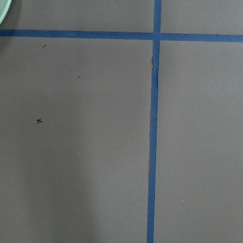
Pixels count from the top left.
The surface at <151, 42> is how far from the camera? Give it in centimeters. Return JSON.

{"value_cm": 34.7}

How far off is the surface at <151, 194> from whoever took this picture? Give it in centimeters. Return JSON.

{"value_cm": 36.1}

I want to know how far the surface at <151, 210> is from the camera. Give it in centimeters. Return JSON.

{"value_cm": 36.3}

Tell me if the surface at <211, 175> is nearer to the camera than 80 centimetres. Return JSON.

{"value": true}

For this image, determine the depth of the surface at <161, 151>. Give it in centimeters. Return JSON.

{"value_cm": 35.8}

